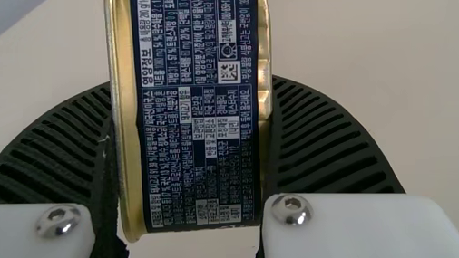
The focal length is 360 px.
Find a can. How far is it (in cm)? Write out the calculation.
Pixel: (188, 25)
Endpoints: (111, 101), (271, 89)
Size in the image = sqrt((271 - 111)^2 + (101 - 89)^2) = 160 px
Actual size: about 4.7 cm
Distance = focal length * actual size / size in the image = 360 * 4.7 / 160 = 10.6 cm
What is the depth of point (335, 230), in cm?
6.5
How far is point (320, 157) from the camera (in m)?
0.09
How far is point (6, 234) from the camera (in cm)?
6.3
